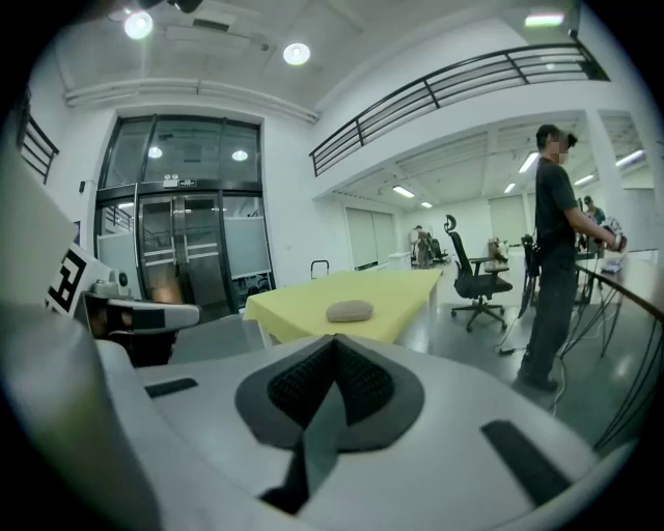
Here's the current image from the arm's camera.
- the spot at pixel (223, 263) camera range: 2.8 meters
- depth at the case at (350, 311): 0.5 meters
- the spot at pixel (435, 336) depth value: 1.1 meters
- point-to-point distance the spot at pixel (342, 183)–the case at (350, 311): 3.3 meters
